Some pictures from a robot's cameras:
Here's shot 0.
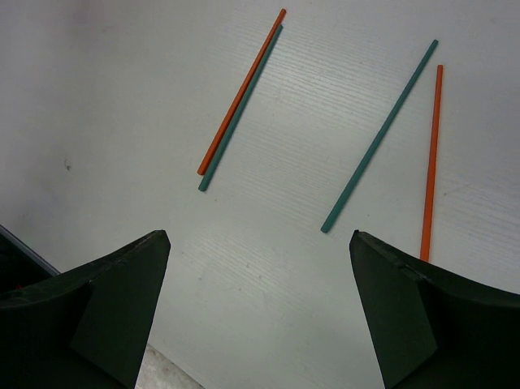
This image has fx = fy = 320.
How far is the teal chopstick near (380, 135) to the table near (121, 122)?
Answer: They're about 11.8 in apart.
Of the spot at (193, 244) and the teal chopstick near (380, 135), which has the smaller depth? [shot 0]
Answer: Closer: the teal chopstick near (380, 135)
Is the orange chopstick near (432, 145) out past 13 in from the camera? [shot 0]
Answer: No
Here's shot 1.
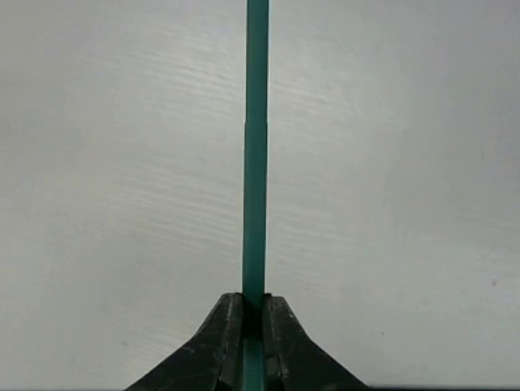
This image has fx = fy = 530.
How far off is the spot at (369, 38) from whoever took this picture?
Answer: 11.4 in, roughly.
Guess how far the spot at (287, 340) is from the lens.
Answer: Looks like 4.1 in.
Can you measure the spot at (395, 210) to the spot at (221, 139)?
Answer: Just about 4.2 in.
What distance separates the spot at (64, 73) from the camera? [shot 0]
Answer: Estimated at 17.2 in.
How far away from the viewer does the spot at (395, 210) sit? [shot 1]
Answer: Depth: 11.1 in.
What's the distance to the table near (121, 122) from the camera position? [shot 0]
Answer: I'd estimate 15.5 in.
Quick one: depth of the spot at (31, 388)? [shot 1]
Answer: 13.1 in, roughly.
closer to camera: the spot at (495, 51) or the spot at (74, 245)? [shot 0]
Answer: That's the spot at (495, 51).
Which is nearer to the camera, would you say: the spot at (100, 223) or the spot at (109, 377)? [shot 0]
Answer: That would be the spot at (109, 377).
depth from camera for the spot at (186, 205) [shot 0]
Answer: Estimated at 14.0 in.
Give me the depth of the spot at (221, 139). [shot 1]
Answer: Around 12.1 in.
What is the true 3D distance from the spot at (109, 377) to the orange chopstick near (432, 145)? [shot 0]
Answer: ~10.6 in
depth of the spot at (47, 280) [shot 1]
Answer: The depth is 13.1 in.
